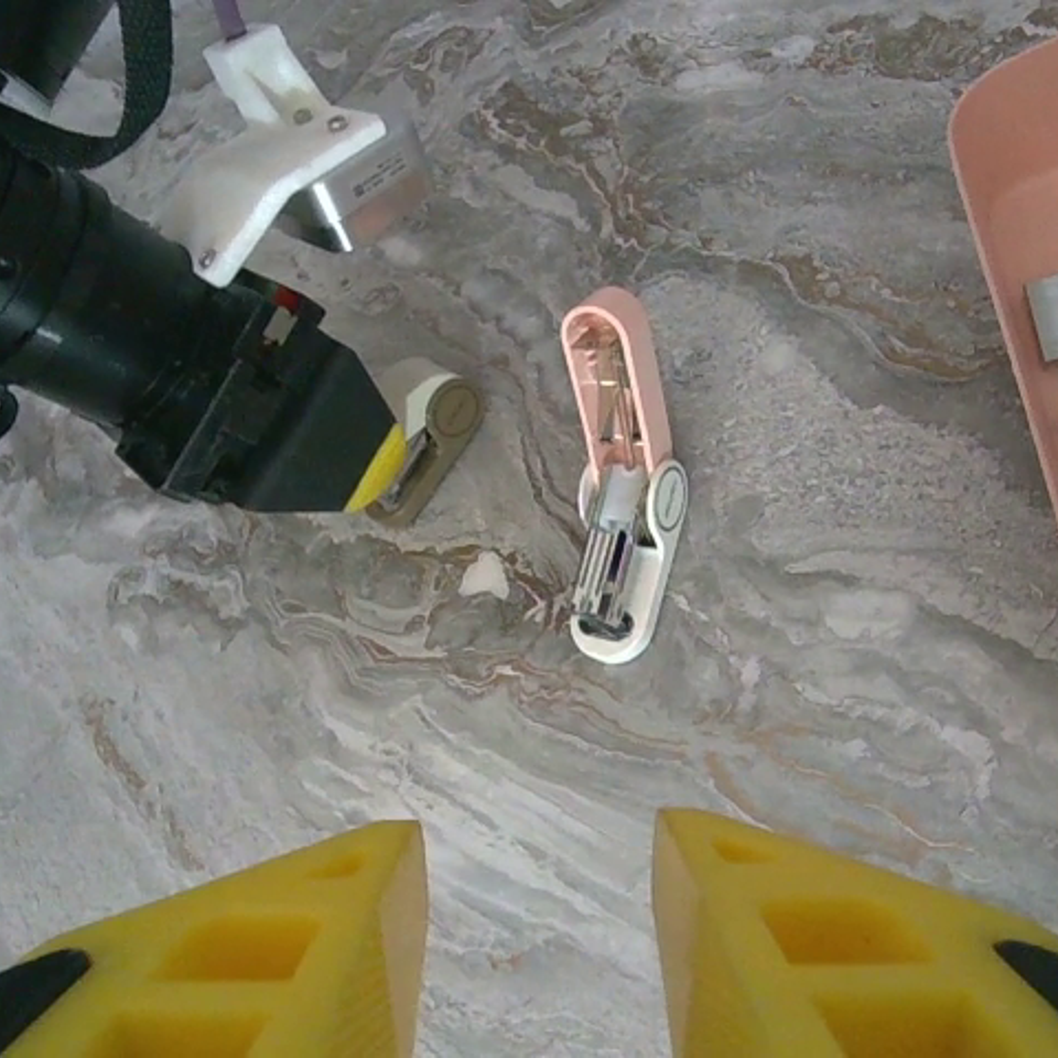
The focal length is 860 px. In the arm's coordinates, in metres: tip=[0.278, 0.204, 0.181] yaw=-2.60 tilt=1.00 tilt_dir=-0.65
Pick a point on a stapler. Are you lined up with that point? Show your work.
Stapler: at (616, 488)
Where the gripper would land if lowered straight down: (860, 904)
Error right in the picture ≈ -0.048 m
Error up in the picture ≈ 0.124 m
Picture right, in the arm's axes = (cos(yaw), sin(yaw)) = (cos(-2.60), sin(-2.60)) = (-0.857, -0.516)
Picture up, in the arm's axes = (-sin(yaw), cos(yaw)) = (0.516, -0.857)
Move = error right × picture right + error up × picture up = -0.048 × (-0.857, -0.516) + 0.124 × (0.516, -0.857) = (0.105, -0.082) m
Goal = tip + move = (0.278, 0.204) + (0.105, -0.082) = (0.383, 0.122) m
Distance to move = √(0.105² + (-0.082)²) = 0.133 m
Lined up (within 0.02 m)? 0.133 ≥ 0.02, so no
